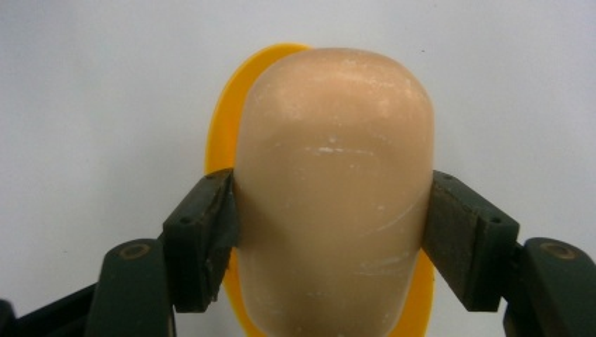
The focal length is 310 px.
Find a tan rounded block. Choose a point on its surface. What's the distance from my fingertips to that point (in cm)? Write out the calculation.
Where the fingertips would meet: pixel (321, 186), depth ≈ 11.2 cm
Tan rounded block: pixel (333, 166), depth ≈ 7.9 cm
Ahead = object depth − fingertip depth = 7.9 − 11.2 = -3.3 cm
Right of the fingertips ≈ 0.1 cm
Down from the fingertips ≈ -0.7 cm
Total distance = √(ahead² + right² + down²) = √((-3.3)² + 0.1² + (-0.7)²) = 3.4 cm
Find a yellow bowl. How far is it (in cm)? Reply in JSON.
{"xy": [219, 150], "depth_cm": 16.4}
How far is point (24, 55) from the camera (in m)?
0.17
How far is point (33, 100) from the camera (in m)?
0.17
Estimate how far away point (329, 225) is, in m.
0.08
